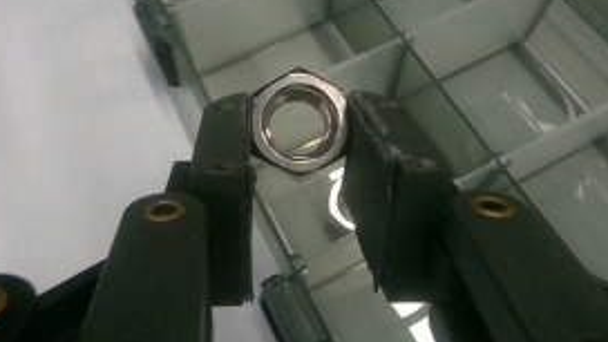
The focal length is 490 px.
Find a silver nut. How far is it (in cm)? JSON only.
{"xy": [302, 88], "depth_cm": 9.0}
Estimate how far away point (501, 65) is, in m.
0.189
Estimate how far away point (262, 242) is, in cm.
16.9
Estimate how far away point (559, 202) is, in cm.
16.3
